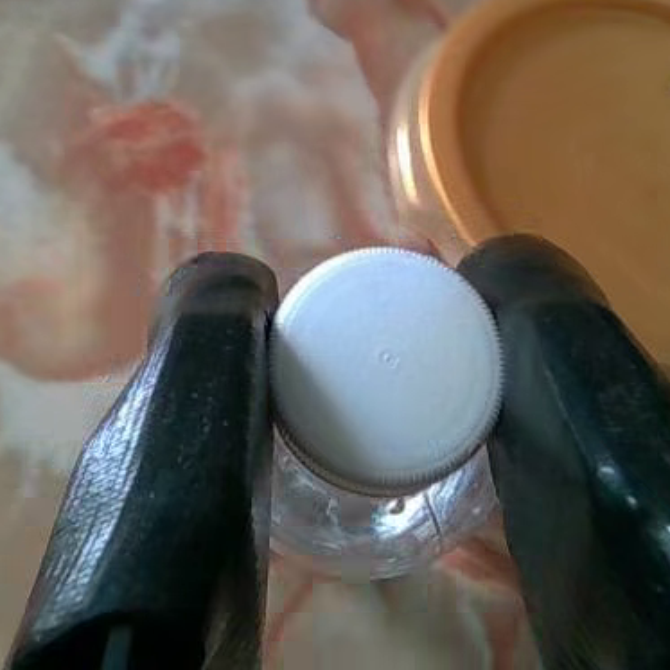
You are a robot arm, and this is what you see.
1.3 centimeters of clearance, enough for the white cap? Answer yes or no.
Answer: No.
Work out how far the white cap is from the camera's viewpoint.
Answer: 8.1 centimeters.
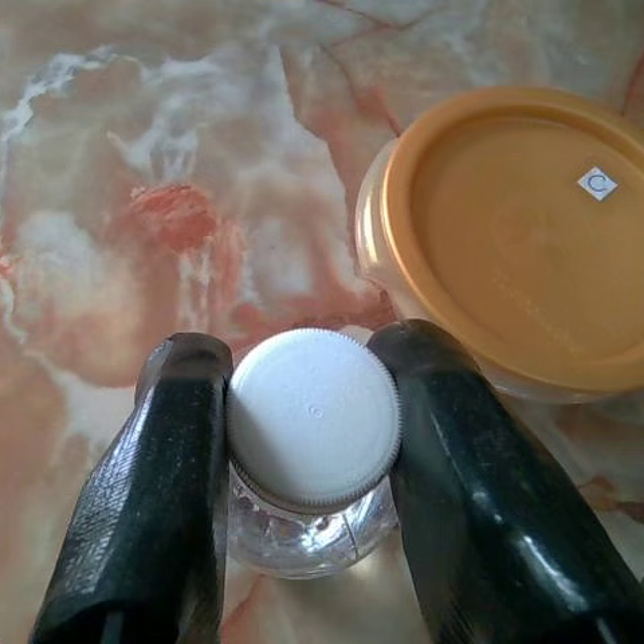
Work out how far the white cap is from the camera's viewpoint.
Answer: 7.8 centimeters.
